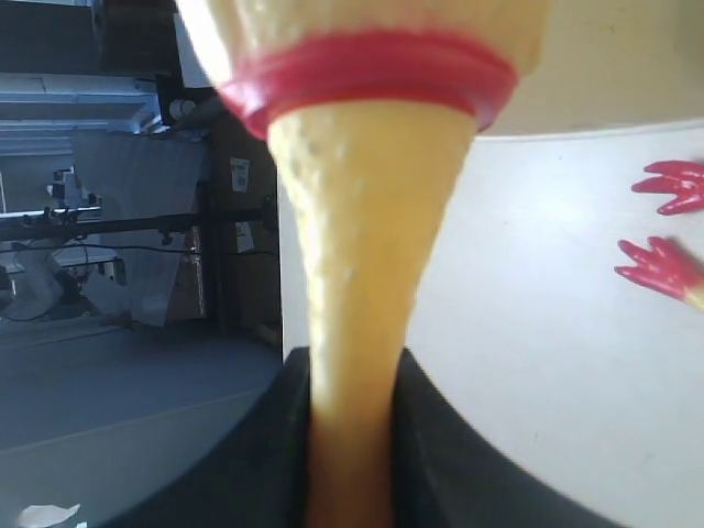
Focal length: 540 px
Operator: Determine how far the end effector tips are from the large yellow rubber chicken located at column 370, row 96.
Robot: Approximately 66 mm.
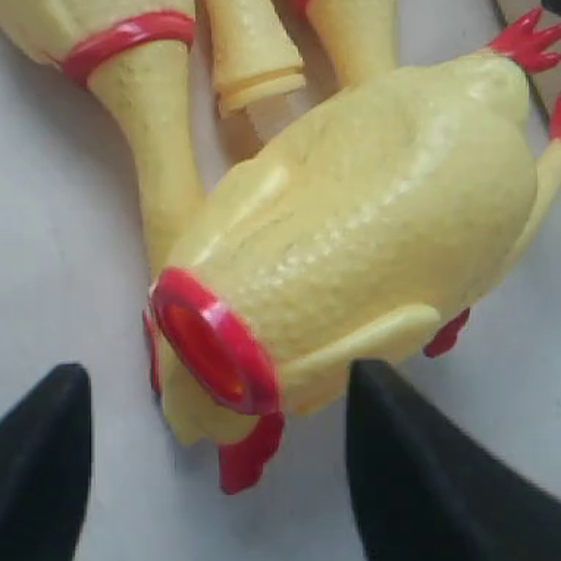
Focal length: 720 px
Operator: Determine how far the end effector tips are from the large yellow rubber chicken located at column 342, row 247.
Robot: Approximately 85 mm.
